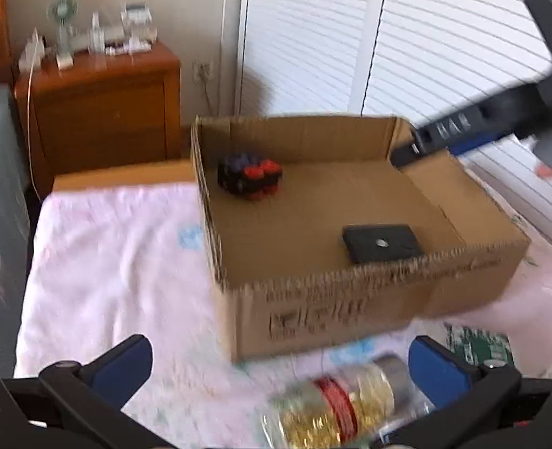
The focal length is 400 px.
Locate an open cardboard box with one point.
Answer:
(394, 303)

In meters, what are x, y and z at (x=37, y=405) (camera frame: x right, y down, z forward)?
(-0.058, 0.043, 0.078)

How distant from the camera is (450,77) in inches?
25.03

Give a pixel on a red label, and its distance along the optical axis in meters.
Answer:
(334, 408), 0.203 meters

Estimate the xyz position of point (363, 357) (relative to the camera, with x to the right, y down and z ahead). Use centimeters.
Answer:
(6.4, 9.7, 28.0)

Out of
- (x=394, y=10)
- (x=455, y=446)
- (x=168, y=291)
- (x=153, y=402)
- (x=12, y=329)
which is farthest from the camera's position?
(x=394, y=10)

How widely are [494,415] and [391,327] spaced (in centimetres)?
22.5

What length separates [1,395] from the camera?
67 millimetres

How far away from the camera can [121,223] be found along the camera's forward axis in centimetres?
37.6

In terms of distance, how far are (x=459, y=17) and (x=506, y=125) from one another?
529mm

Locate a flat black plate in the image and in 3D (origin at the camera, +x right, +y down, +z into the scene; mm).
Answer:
[381,242], at (92, 15, 343)

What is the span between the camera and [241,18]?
137.8cm

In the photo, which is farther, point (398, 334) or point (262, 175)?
point (262, 175)

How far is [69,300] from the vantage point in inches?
11.70

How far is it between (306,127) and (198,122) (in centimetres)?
12.0

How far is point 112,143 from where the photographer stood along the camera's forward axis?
1.089 metres

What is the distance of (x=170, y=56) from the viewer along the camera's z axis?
41.89 inches

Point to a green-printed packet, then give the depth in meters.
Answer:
(480, 346), 0.243 meters

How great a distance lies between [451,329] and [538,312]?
0.147m

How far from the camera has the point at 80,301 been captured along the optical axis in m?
0.298
